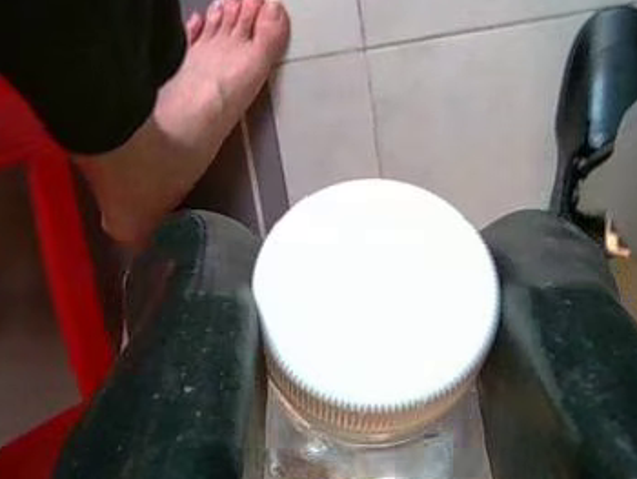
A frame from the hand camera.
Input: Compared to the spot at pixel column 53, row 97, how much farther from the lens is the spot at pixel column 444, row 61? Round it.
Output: around 23 cm
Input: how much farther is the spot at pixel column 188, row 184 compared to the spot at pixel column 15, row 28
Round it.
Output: around 28 cm
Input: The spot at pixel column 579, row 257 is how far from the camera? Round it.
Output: around 8 cm
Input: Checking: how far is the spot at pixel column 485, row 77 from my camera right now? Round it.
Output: around 62 cm
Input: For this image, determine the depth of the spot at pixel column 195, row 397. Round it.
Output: around 6 cm
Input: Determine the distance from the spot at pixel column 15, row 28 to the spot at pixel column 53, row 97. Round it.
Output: around 7 cm
